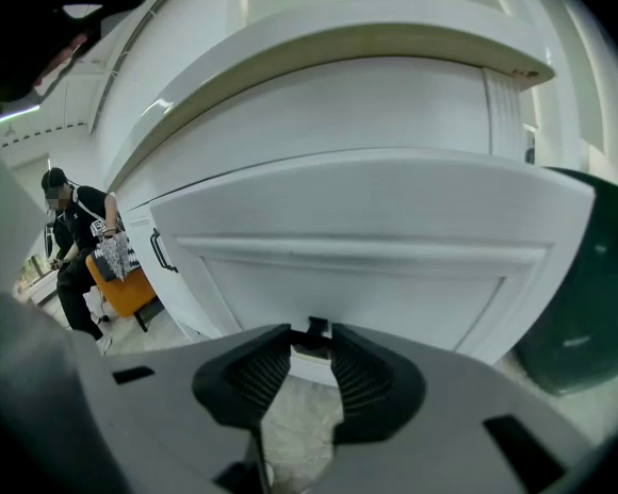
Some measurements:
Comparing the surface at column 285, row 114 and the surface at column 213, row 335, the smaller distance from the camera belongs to the surface at column 285, row 114.
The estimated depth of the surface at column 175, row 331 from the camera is 669 mm.
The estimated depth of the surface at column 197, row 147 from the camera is 167 mm.
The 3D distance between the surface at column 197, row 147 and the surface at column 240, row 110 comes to 84 mm.
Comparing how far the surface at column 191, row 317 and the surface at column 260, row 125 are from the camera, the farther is the surface at column 191, row 317.
